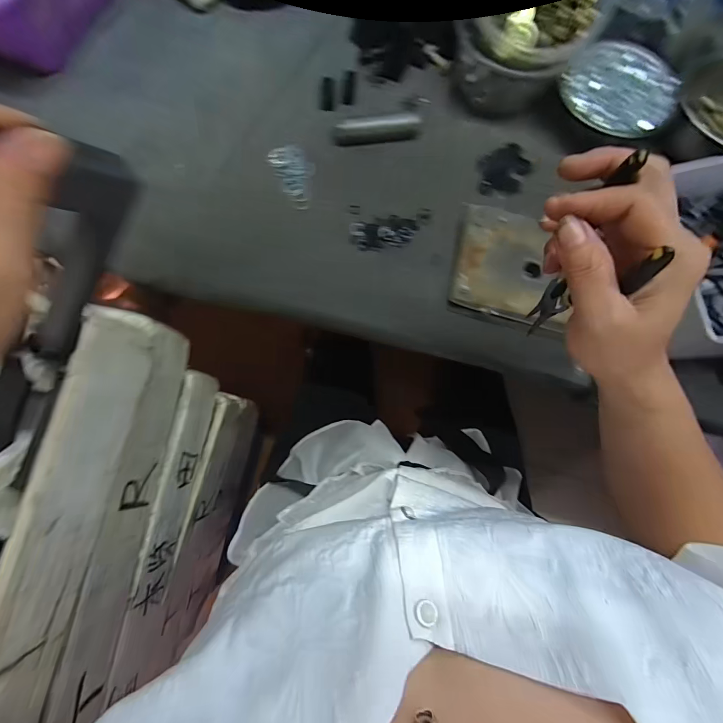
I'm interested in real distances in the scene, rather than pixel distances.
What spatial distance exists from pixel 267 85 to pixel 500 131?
288 millimetres

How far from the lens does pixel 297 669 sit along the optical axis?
0.562 feet

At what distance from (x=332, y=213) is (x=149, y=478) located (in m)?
0.387

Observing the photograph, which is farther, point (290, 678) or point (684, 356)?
point (684, 356)

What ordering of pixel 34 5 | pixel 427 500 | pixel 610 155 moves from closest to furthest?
pixel 610 155 → pixel 427 500 → pixel 34 5

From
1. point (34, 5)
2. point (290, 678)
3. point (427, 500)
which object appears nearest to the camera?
point (290, 678)

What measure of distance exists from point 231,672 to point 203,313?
0.600m

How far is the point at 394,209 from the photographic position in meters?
0.444

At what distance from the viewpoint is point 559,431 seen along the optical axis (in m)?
0.546

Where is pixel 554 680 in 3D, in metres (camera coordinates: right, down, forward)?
(0.091, 0.150, 0.166)

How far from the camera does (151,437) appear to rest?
1.324ft

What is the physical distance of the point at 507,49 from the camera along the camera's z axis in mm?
362

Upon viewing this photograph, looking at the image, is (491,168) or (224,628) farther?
(491,168)

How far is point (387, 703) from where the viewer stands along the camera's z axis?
16.0 cm

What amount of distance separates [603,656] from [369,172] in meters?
0.469

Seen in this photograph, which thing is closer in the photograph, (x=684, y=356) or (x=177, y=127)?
(x=684, y=356)

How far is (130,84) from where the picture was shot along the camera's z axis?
0.414 meters

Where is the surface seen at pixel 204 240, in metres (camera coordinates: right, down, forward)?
(-0.174, -0.134, 0.390)

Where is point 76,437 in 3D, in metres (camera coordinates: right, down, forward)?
(-0.225, 0.061, 0.280)

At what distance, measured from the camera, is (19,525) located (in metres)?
0.251

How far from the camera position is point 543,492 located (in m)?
0.567

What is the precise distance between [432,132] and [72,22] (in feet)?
1.380

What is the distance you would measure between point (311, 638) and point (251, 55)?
1.927 feet
